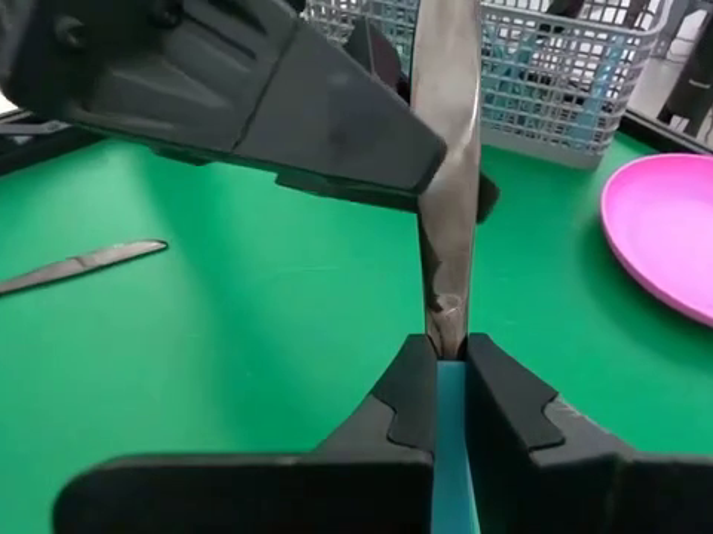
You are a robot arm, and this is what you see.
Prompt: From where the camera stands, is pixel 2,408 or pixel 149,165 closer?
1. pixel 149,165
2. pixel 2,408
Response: 2

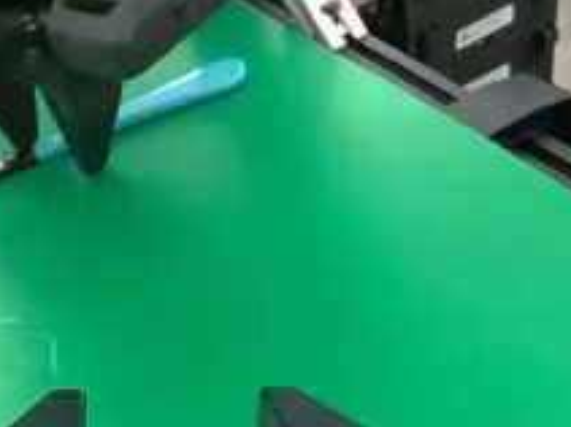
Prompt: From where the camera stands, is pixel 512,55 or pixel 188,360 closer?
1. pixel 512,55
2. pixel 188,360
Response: 2

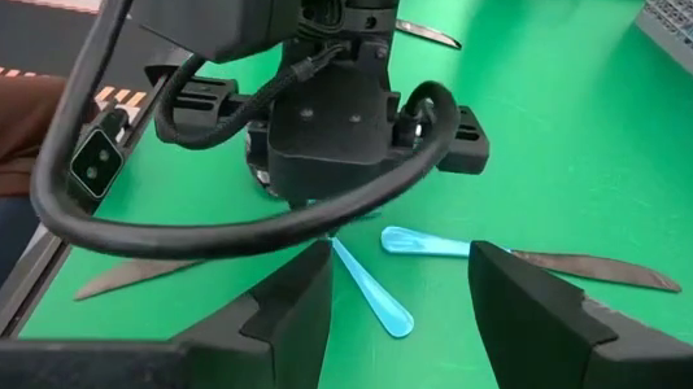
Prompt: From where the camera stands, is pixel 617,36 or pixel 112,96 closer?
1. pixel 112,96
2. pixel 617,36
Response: 2

